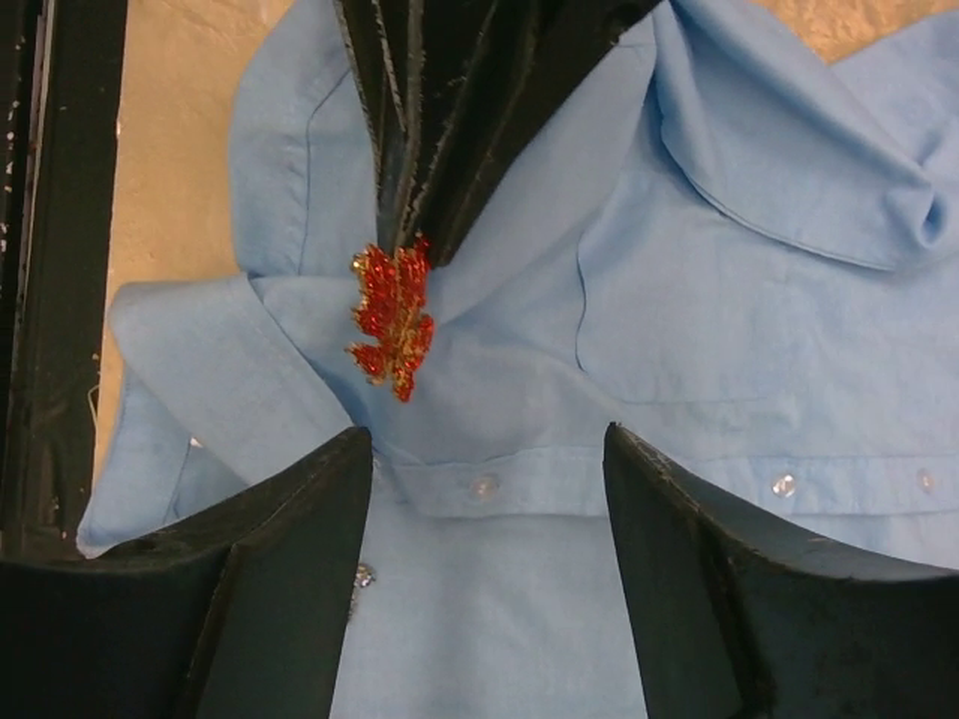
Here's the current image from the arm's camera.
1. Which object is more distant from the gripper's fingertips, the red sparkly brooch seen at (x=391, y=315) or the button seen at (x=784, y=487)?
The button
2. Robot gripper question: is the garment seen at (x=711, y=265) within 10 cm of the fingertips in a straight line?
No
